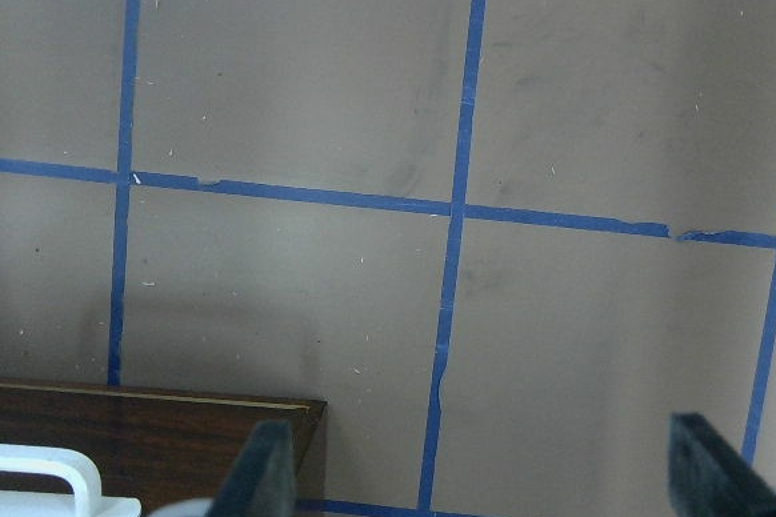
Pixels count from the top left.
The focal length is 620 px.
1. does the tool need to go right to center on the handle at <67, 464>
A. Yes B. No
B. No
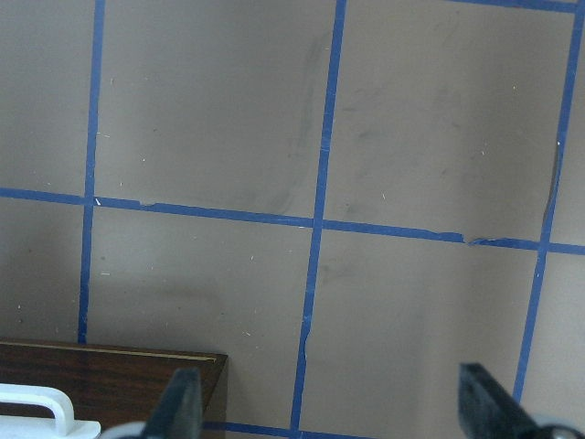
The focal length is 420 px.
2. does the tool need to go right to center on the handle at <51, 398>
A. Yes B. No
B. No
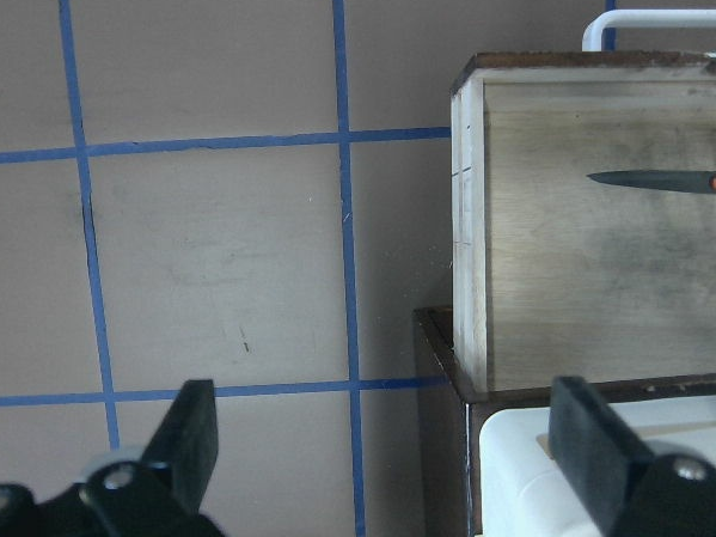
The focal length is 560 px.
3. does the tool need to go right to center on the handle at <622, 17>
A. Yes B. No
A. Yes
